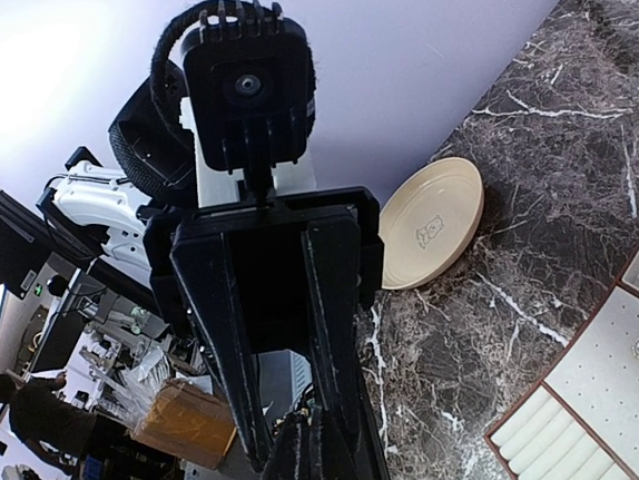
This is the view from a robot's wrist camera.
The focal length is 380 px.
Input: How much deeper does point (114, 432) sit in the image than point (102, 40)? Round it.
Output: Roughly 1.71 m
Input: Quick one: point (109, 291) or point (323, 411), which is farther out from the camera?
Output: Point (109, 291)
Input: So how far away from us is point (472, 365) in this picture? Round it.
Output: Roughly 0.32 m
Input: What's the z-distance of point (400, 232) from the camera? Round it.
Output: Roughly 0.53 m
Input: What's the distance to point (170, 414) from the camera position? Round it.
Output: Roughly 0.53 m
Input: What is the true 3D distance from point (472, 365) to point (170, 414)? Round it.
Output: Roughly 0.46 m
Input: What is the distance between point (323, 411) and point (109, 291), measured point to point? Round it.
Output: Roughly 0.89 m
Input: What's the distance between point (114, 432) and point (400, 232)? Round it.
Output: Roughly 2.67 m
